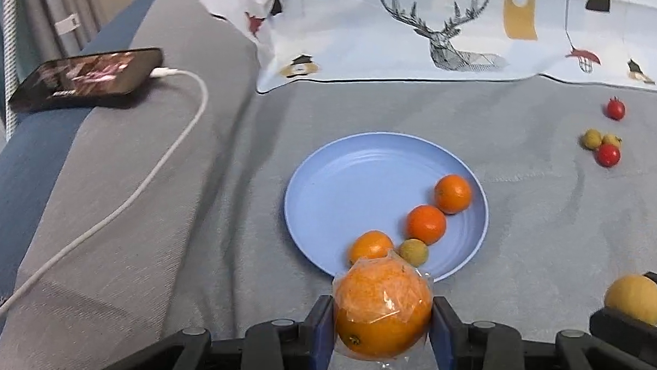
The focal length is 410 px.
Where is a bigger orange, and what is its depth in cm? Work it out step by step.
Position in the image: (382, 298)
Edge pixels: (344, 343), (416, 271)
Size in the image = √((416 − 344)² + (343 − 271)²) = 102 px
Real size ≈ 3.5 cm
Depth = focal length × real size ÷ size in the image = 410 × 3.5 ÷ 102 = 14.1 cm
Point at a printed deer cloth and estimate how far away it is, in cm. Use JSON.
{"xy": [370, 7], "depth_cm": 62.6}
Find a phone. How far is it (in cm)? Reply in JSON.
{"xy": [106, 78], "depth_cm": 27.3}
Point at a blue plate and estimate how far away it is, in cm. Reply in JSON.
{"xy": [357, 185], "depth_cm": 42.3}
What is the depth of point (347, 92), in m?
0.54
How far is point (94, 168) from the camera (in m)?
0.23
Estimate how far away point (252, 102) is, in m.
0.52
